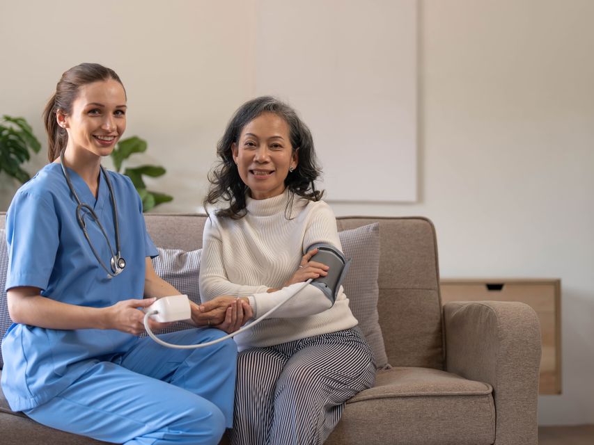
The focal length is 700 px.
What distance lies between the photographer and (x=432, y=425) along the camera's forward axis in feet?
5.29

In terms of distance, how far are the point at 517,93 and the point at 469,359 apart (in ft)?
6.14

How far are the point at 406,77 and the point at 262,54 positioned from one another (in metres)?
0.69

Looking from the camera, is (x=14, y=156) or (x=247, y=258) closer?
(x=247, y=258)

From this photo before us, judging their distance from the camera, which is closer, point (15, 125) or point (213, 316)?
point (213, 316)

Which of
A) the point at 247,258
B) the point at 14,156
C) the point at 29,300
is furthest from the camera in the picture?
the point at 14,156

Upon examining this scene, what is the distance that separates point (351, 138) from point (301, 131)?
1418 millimetres

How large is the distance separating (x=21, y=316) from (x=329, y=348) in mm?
706

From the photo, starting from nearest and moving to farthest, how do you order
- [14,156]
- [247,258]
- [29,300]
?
1. [29,300]
2. [247,258]
3. [14,156]

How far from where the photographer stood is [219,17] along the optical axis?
336 centimetres

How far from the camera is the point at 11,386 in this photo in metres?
1.46

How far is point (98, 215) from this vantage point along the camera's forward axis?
1.56m

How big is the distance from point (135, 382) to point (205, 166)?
2.02 m

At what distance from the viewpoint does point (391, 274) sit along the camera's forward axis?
7.11 feet

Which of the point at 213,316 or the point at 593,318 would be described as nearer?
the point at 213,316

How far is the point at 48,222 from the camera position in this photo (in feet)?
4.68

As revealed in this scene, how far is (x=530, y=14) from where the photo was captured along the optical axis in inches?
132

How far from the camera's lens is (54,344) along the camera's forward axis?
1402 mm

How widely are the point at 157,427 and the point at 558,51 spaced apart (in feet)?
9.18

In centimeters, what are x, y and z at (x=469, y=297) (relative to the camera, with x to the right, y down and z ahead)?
(74, 33, 298)

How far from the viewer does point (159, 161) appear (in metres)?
3.34

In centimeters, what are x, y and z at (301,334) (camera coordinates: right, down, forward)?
(1, 28, 174)

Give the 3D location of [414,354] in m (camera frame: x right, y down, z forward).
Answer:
(0.36, 0.40, 2.10)
